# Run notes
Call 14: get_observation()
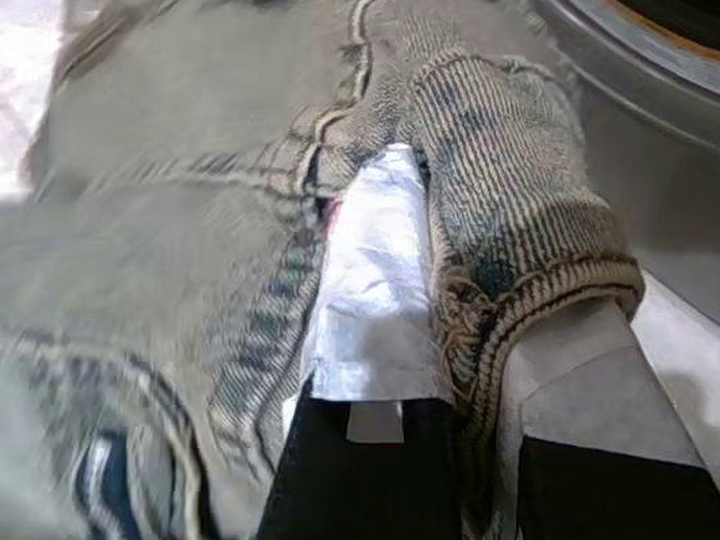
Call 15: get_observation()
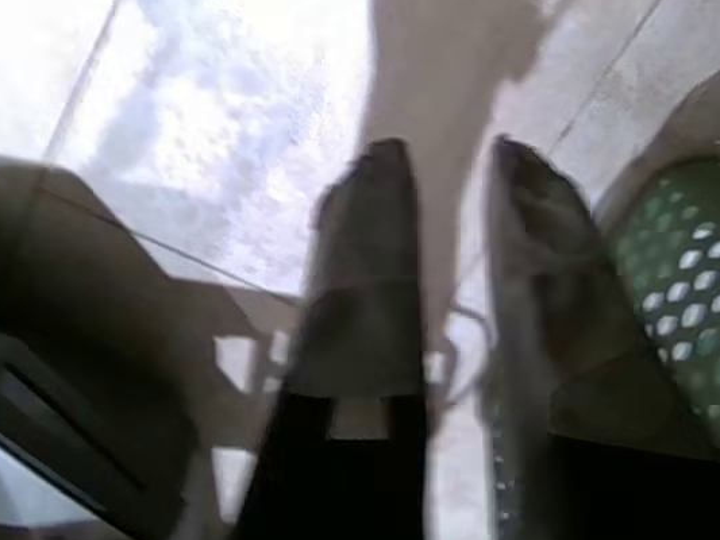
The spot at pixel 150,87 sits 64.9 centimetres from the camera.
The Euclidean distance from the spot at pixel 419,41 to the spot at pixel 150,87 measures 20.5 centimetres.
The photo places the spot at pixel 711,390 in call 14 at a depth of 84.2 centimetres.
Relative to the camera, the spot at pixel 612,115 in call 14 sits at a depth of 64.8 centimetres.
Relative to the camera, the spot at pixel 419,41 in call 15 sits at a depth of 63.9 centimetres.
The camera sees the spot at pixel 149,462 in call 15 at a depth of 60.1 centimetres.
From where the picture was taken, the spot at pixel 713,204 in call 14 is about 64.5 centimetres away.
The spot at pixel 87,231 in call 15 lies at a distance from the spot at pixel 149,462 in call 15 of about 20.8 centimetres.
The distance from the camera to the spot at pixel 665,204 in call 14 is 71.1 centimetres.
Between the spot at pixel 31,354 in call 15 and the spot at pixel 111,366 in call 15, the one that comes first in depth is the spot at pixel 31,354 in call 15.
